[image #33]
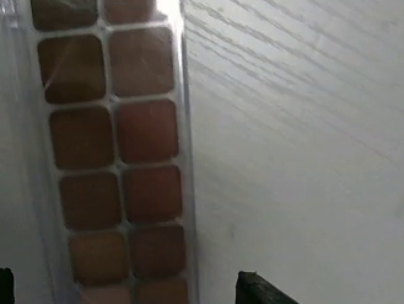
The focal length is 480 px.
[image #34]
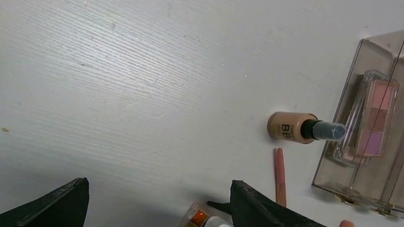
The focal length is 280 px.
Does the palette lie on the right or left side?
right

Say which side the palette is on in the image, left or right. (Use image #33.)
left

